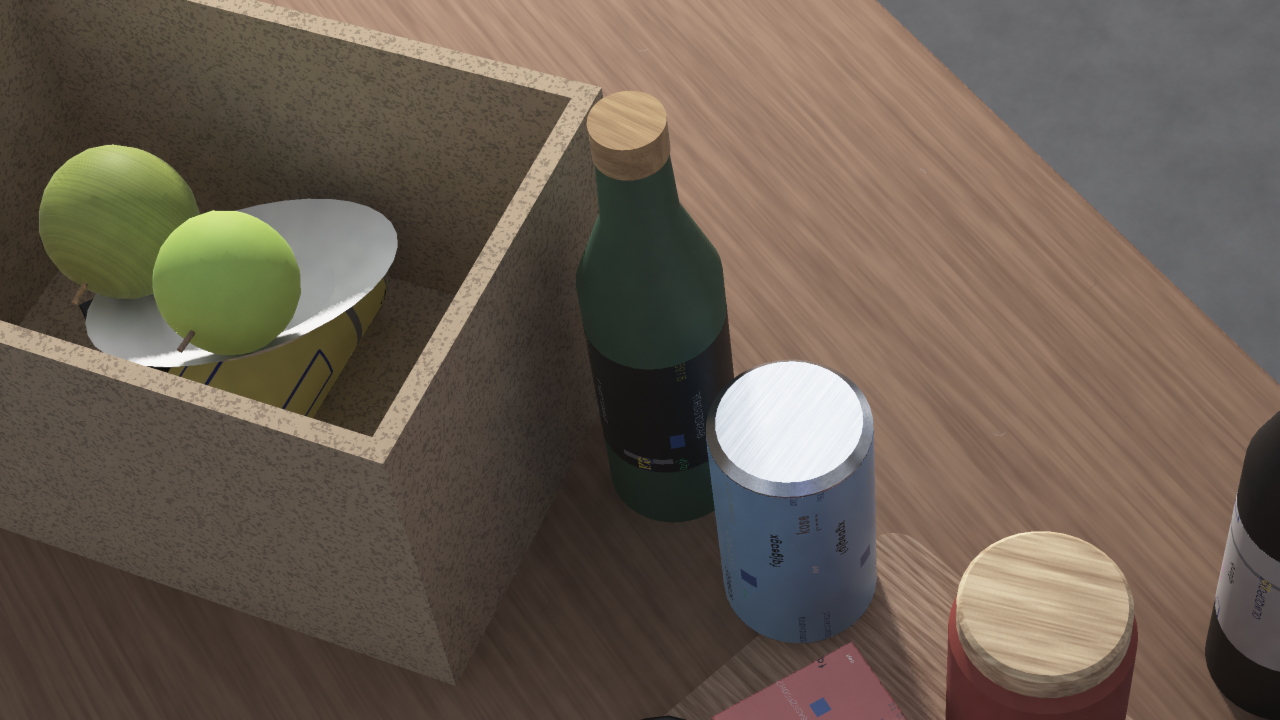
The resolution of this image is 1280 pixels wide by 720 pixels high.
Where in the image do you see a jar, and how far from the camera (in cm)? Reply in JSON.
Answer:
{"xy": [1041, 633], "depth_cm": 80.9}

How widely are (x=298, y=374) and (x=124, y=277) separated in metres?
0.09

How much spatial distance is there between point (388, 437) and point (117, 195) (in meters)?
0.20

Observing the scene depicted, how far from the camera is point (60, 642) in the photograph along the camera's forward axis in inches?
39.57

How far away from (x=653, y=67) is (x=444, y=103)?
0.742 ft

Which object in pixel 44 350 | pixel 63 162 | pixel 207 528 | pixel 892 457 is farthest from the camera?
pixel 63 162

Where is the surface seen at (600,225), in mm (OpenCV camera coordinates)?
(-15, -53, 888)

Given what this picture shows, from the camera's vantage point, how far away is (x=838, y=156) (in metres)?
1.13

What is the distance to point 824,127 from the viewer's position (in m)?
1.15

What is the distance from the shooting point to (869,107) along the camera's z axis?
45.30 inches

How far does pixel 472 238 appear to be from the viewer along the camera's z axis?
1053 millimetres

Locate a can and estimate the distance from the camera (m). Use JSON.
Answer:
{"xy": [794, 499], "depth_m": 0.875}

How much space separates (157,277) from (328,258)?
118 millimetres

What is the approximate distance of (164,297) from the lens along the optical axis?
2.979ft

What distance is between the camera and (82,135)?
111.9 cm

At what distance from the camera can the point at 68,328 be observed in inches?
43.66

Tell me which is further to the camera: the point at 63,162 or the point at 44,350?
the point at 63,162

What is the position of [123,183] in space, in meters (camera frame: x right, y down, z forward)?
(-0.219, -0.075, 0.963)

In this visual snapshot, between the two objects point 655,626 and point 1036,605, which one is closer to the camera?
point 1036,605
